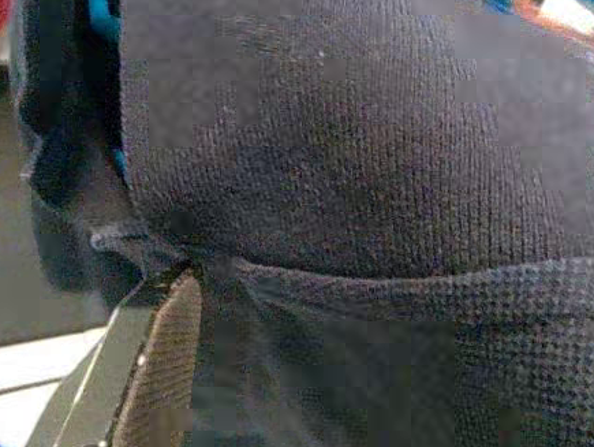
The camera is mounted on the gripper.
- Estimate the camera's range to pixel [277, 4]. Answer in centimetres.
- 7.5 cm
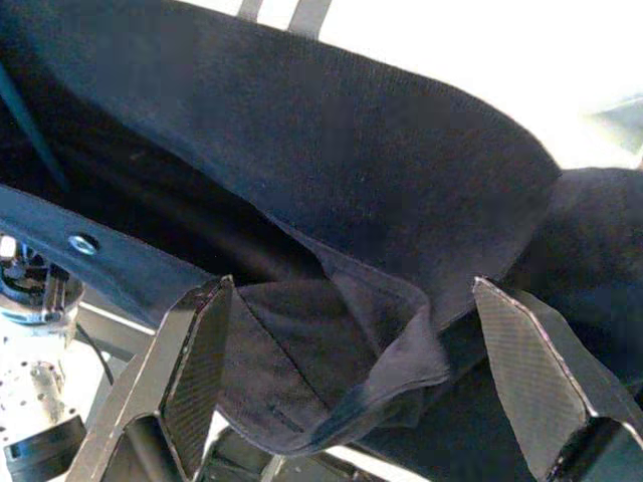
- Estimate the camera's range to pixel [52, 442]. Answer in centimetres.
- 33.3 cm
